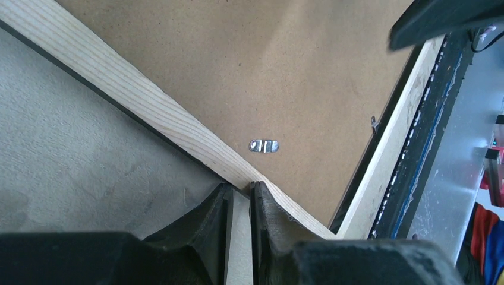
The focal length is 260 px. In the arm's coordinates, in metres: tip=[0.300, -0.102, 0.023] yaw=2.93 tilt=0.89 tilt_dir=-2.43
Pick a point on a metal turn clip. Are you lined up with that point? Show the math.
Metal turn clip: pixel (264, 145)
Where the gripper would land if lowered straight down: (241, 187)
Offset right in the picture: about 0.023 m
Offset up in the picture: about 0.022 m
Picture right, in the arm's axes = (cos(yaw), sin(yaw)) = (cos(2.93), sin(2.93)) = (-0.978, 0.210)
Picture up, in the arm's axes = (-sin(yaw), cos(yaw)) = (-0.210, -0.978)
Move = offset right * picture right + offset up * picture up = 0.023 * (-0.978, 0.210) + 0.022 * (-0.210, -0.978) = (-0.027, -0.017) m
Target = tip + move = (0.300, -0.102) + (-0.027, -0.017) = (0.273, -0.119) m
Distance to move = sqrt((-0.027)^2 + (-0.017)^2) = 0.032 m
Lined up (within 0.02 m)? 0.032 >= 0.02, so no
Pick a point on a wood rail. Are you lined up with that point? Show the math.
Wood rail: pixel (136, 97)
Where the gripper would land if lowered straight down: (241, 187)
Offset right in the picture: about -0.055 m
Offset up in the picture: about 0.051 m
Picture right, in the arm's axes = (cos(yaw), sin(yaw)) = (cos(2.93), sin(2.93)) = (-0.978, 0.210)
Picture up, in the arm's axes = (-sin(yaw), cos(yaw)) = (-0.210, -0.978)
Move = offset right * picture right + offset up * picture up = -0.055 * (-0.978, 0.210) + 0.051 * (-0.210, -0.978) = (0.043, -0.061) m
Target = tip + move = (0.300, -0.102) + (0.043, -0.061) = (0.343, -0.163) m
Distance to move = sqrt(0.043^2 + (-0.061)^2) = 0.075 m
Lined up (within 0.02 m)? 0.075 >= 0.02, so no
